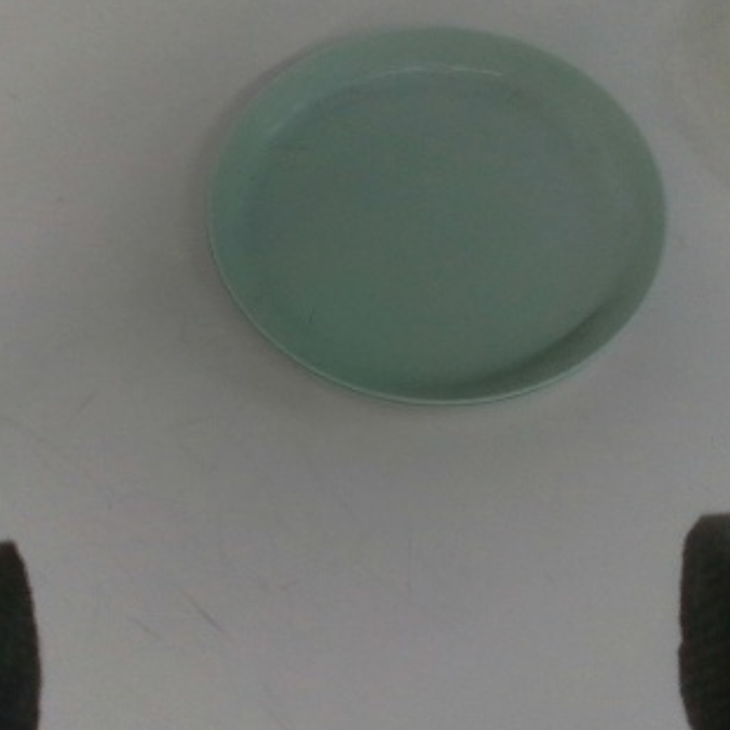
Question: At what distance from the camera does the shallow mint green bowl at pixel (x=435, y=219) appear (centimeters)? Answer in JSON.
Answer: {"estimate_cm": 45.9}

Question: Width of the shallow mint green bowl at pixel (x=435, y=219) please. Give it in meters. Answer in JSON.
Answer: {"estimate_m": 0.192}

